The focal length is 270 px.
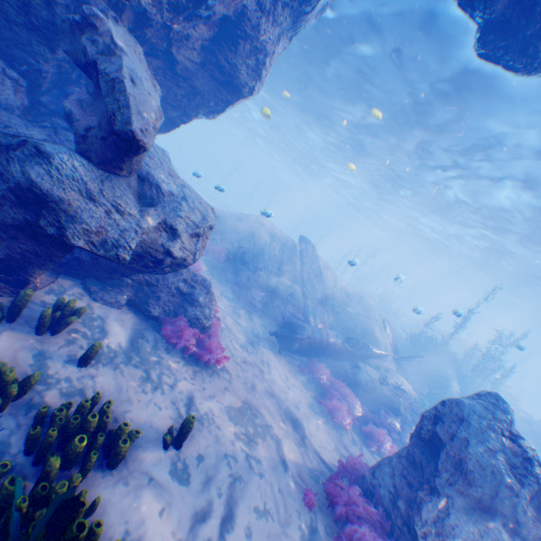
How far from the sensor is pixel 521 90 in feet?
32.4

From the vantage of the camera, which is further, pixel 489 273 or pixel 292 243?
pixel 489 273

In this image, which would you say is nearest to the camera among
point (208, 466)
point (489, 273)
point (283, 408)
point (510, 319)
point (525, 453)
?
point (208, 466)

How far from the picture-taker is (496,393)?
5.93 meters

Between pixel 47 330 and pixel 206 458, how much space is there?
147 inches

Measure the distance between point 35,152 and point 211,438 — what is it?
228 inches

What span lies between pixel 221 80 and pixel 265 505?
10.3 m

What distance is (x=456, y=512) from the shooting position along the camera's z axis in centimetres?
451

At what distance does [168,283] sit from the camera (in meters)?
7.34

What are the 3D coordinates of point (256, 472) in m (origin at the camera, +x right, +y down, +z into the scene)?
(-0.26, 3.84, 5.13)

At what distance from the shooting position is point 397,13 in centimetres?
1008

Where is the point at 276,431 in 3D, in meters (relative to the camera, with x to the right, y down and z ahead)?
(0.16, 3.94, 6.62)

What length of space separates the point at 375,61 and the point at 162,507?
57.4 ft

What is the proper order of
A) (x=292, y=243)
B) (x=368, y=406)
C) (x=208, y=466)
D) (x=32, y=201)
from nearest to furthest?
(x=32, y=201), (x=208, y=466), (x=368, y=406), (x=292, y=243)

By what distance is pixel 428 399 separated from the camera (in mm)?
17031

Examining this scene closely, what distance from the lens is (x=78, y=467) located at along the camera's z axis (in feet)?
12.0

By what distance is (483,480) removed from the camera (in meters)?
4.78

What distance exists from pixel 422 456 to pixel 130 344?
6.79 m

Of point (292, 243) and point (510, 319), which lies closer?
point (292, 243)

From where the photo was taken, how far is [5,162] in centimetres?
417

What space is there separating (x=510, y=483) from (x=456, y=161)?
673 inches

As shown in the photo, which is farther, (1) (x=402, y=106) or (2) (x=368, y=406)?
(1) (x=402, y=106)

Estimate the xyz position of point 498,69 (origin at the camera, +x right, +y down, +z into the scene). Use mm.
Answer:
(8165, -7196, 9695)
